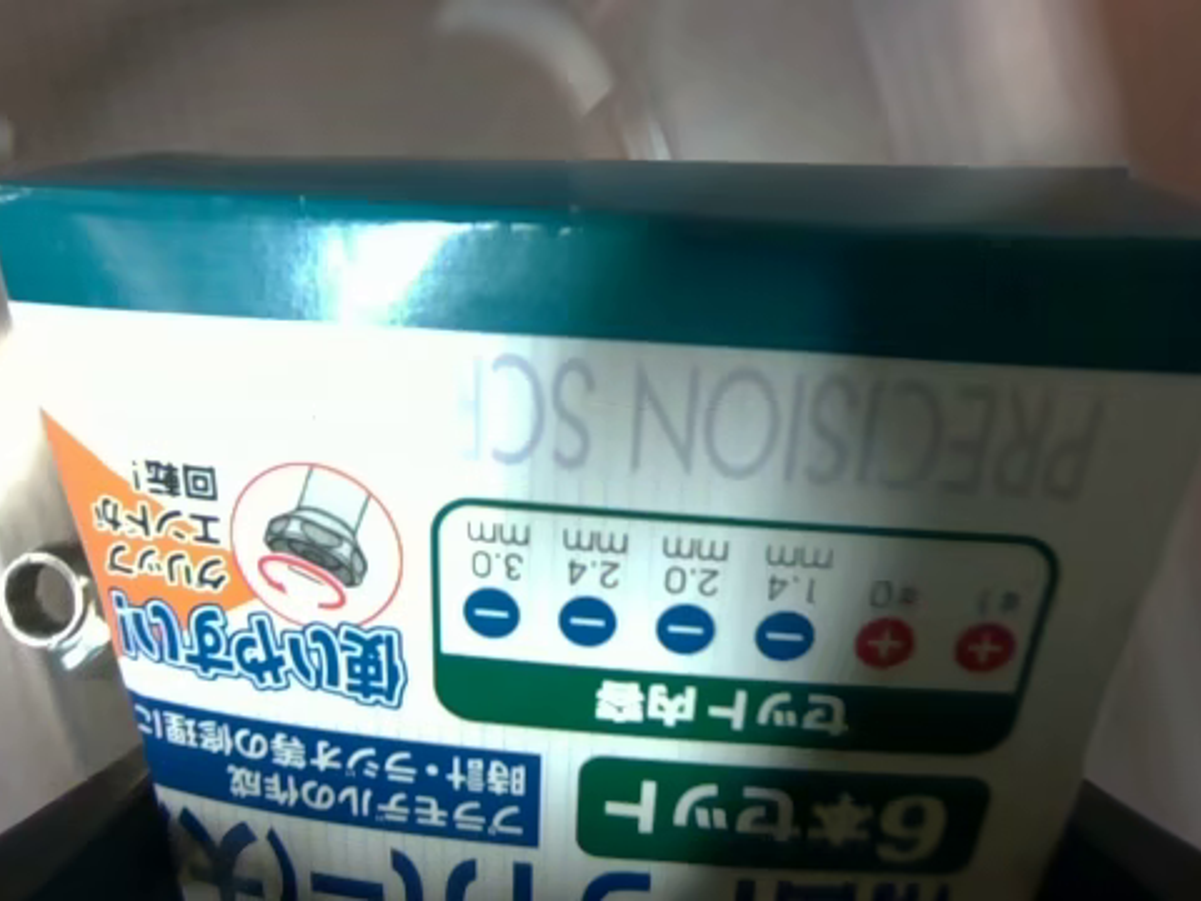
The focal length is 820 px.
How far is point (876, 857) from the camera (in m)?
0.060
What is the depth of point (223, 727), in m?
0.062
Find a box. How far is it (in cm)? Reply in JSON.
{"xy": [626, 479], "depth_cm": 5.0}
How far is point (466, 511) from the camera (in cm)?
5.3
